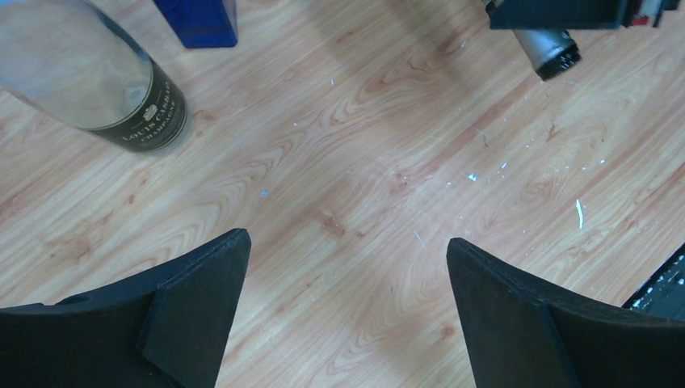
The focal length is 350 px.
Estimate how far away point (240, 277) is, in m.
0.142
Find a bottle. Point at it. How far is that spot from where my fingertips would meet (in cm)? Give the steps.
Where the fingertips would meet: pixel (347, 241), depth ≈ 14.9 cm
Bottle: pixel (77, 69), depth ≈ 21.0 cm
Ahead = object depth − fingertip depth = 21.0 − 14.9 = 6.1 cm
Right of the fingertips ≈ -16.5 cm
Down from the fingertips ≈ -9.7 cm
Distance = √(ahead² + right² + down²) = √(6.1² + (-16.5)² + (-9.7)²) = 20.1 cm
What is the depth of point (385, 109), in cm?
39.6
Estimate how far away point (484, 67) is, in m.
0.413
